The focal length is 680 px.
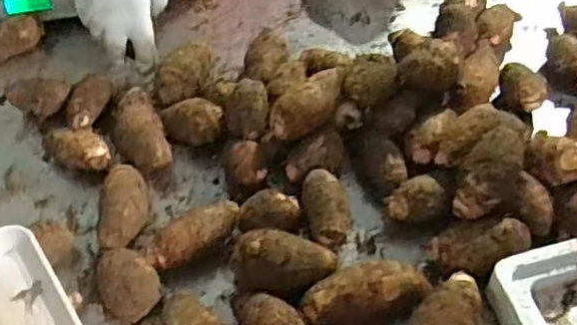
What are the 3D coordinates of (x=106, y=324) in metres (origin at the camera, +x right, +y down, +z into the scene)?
(-0.171, 0.152, 0.637)

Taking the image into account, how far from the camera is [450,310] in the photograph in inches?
23.13

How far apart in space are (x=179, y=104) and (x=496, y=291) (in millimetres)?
378

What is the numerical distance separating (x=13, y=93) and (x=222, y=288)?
0.35m

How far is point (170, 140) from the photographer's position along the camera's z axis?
75.1 cm

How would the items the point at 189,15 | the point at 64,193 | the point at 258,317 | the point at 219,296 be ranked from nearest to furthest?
the point at 258,317, the point at 219,296, the point at 64,193, the point at 189,15

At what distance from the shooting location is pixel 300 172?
2.299ft

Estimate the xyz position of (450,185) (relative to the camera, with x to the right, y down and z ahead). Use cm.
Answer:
(16.3, 2.3, 68.4)

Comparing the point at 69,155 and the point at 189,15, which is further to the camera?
the point at 189,15

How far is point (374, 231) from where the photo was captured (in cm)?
70.6

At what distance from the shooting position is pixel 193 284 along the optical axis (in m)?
0.66

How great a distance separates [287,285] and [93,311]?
0.632 feet

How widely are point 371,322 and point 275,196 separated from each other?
150 millimetres

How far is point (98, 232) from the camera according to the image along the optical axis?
2.227 ft

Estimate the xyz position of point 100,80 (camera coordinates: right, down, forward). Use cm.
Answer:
(-21.7, -9.4, 78.0)

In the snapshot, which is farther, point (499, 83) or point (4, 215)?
point (499, 83)

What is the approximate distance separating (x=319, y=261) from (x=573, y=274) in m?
0.23

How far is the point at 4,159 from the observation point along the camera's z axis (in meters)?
0.75

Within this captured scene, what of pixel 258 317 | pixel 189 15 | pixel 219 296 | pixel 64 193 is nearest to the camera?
pixel 258 317

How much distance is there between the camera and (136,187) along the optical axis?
0.68 metres

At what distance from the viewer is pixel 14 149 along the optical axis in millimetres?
762

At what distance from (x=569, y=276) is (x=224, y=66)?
0.46 meters

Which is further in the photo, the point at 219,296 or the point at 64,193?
the point at 64,193
